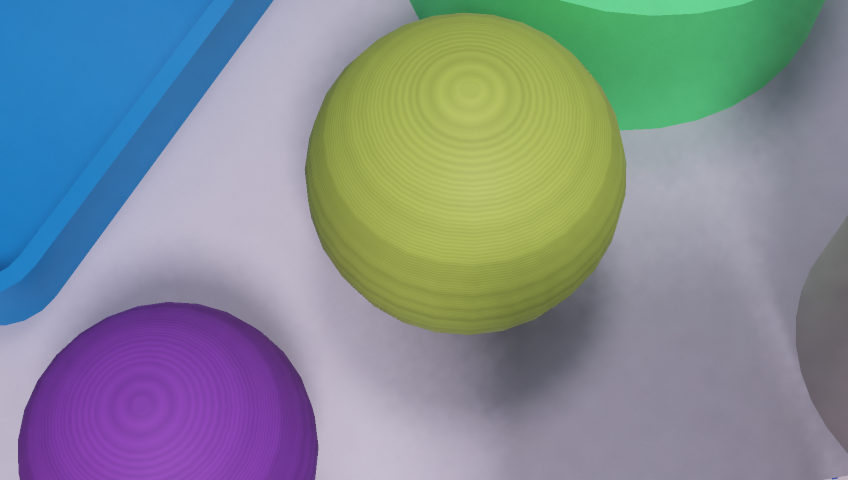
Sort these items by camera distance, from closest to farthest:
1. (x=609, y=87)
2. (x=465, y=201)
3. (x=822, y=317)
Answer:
(x=465, y=201), (x=822, y=317), (x=609, y=87)

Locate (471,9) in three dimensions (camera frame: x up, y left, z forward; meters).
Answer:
(0.053, -0.011, 0.286)

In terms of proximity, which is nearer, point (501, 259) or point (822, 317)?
point (501, 259)

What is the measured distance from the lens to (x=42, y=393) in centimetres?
22.8

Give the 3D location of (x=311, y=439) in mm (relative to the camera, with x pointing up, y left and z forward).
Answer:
(-38, 21, 238)

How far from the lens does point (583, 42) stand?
274mm

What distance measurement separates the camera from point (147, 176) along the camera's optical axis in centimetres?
30.0

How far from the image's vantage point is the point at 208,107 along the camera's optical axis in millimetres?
308

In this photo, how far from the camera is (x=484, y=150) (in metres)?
0.229

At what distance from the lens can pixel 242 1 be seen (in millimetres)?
305

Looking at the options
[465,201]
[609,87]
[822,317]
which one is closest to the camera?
[465,201]

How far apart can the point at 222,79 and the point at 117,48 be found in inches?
1.07

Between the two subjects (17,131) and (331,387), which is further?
(17,131)

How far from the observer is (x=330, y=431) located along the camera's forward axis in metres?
0.274

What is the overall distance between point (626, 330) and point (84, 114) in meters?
0.139

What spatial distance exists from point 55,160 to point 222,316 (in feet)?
0.277

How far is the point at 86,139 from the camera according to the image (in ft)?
0.987

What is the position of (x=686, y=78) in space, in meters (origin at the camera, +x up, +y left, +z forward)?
(0.037, -0.060, 0.286)

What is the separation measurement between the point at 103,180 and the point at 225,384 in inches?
3.15

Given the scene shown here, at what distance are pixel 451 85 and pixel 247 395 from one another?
0.068m

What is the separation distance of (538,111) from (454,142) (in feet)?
0.057

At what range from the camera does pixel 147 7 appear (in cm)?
31.7
